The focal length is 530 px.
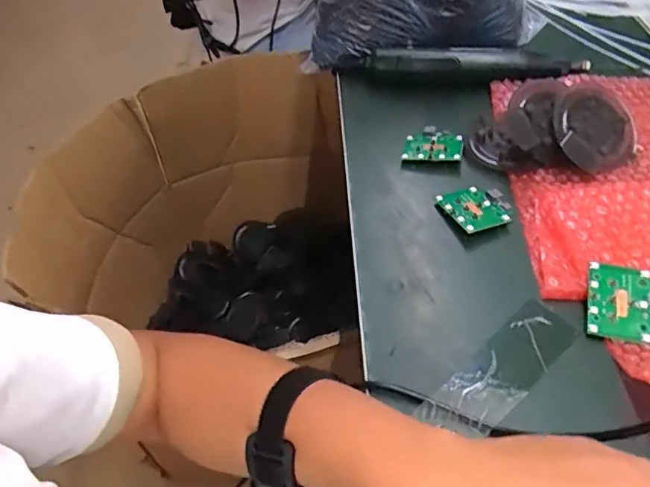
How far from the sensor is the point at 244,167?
1.11 m

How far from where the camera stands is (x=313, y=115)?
1022mm

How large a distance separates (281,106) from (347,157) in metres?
0.51

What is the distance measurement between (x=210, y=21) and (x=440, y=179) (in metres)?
0.75

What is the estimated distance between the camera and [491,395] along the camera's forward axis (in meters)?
0.37

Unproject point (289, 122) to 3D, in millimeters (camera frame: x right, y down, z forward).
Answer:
(-70, -239, 1041)

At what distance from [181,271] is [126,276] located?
15.4cm

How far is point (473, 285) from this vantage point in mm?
442

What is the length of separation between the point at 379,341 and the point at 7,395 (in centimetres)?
24.9

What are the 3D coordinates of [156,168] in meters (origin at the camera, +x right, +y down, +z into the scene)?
(-0.337, -0.149, 1.050)

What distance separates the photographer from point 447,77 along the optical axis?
0.60 m

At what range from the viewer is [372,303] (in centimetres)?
43.6

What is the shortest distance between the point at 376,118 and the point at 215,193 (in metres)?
0.62

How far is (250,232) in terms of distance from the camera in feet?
3.93

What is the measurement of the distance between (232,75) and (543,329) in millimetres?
734

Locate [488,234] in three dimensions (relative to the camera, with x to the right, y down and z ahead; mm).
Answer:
(147, -8, 477)

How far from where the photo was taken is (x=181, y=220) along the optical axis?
1154 millimetres

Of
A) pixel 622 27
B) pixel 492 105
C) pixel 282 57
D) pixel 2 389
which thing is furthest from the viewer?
pixel 282 57

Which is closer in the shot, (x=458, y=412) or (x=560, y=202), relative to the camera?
(x=458, y=412)

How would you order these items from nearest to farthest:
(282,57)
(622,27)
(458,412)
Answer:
(458,412), (622,27), (282,57)

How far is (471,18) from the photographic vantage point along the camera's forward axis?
0.59 metres

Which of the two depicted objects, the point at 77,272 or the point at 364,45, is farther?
the point at 77,272
